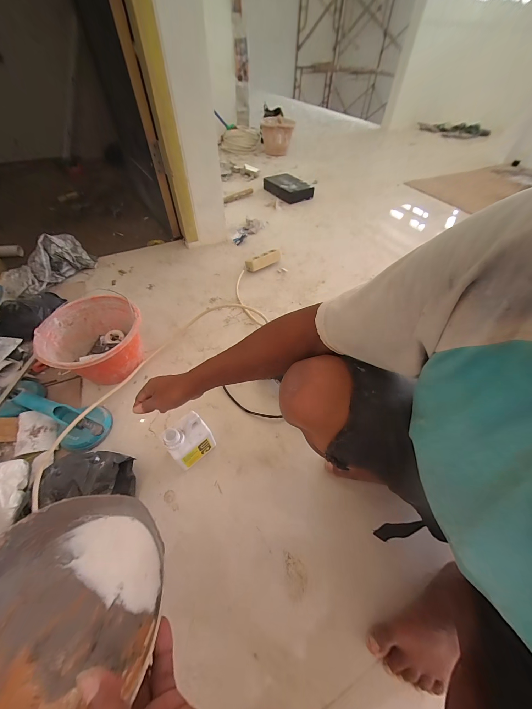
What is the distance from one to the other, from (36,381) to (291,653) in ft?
2.902

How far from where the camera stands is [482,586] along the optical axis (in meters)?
0.239

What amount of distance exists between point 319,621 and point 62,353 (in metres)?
0.850

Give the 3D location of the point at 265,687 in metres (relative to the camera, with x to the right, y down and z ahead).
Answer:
(0.000, 0.522, 0.399)

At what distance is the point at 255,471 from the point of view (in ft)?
1.998

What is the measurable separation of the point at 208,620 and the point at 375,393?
496 mm

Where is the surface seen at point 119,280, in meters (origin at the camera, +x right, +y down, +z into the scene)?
(-0.639, -0.321, 1.109)

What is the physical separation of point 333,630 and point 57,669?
16.67 inches

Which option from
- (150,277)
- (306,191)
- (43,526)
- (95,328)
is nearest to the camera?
(43,526)

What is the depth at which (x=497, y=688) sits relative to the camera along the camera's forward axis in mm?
227

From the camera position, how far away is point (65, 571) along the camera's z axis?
0.278 m

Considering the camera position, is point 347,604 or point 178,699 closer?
point 178,699

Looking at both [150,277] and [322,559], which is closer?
[322,559]

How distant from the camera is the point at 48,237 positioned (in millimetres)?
1004

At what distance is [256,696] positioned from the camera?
0.392m

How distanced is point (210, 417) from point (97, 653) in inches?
18.44

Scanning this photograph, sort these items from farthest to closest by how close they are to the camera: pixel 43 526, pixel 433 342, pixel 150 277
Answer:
pixel 150 277 → pixel 43 526 → pixel 433 342

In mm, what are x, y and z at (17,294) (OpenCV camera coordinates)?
(-946, -231, 970)

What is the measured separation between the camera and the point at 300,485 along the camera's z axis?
599 millimetres

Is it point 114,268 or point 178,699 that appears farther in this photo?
point 114,268

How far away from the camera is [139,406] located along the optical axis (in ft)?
1.530

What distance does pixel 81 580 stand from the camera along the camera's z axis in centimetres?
27.5

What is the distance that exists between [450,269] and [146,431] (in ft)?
2.293
